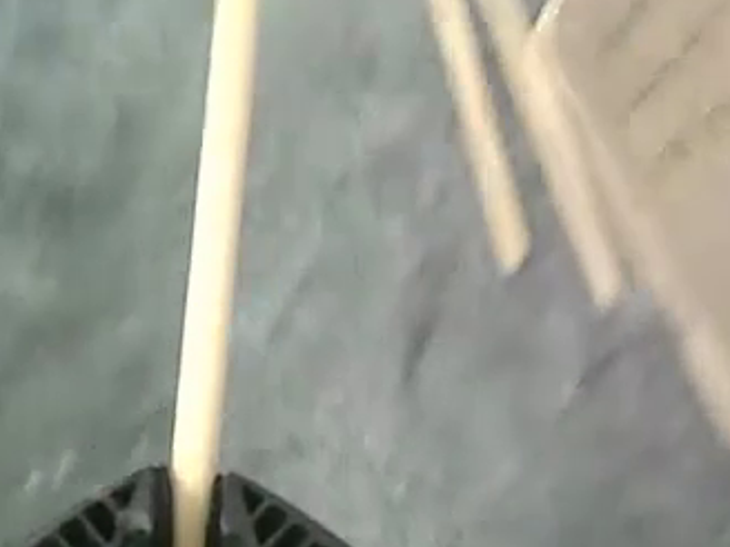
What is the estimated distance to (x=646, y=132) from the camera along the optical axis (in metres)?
0.260

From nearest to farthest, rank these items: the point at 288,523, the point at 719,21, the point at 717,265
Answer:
the point at 288,523
the point at 719,21
the point at 717,265

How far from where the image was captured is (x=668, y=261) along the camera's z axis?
11.02 inches

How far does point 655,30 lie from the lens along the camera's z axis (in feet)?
0.786

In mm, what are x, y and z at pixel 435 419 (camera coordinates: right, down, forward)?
(19, 40, 280)

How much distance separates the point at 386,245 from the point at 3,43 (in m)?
0.127

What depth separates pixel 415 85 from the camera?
0.300 meters

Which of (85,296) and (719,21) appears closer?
(719,21)

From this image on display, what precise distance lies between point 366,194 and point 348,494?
8.6cm

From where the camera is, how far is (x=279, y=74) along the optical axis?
0.297 m

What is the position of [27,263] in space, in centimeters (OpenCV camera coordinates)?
(-9.5, -0.3, 27.7)

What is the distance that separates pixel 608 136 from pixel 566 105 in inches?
0.75

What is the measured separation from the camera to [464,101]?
0.299 meters

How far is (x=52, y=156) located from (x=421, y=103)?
0.108 m

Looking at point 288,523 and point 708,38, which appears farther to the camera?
point 708,38

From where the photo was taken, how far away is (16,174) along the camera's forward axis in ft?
0.926

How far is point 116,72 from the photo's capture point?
0.292m

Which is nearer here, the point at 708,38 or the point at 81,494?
the point at 708,38

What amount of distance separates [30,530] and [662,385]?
0.586 feet

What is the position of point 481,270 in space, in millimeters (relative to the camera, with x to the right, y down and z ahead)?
(33, -1, 290)

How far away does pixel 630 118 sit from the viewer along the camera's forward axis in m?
0.264

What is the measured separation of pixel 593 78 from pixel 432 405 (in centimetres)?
9.6

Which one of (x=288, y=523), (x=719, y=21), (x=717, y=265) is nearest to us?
(x=288, y=523)
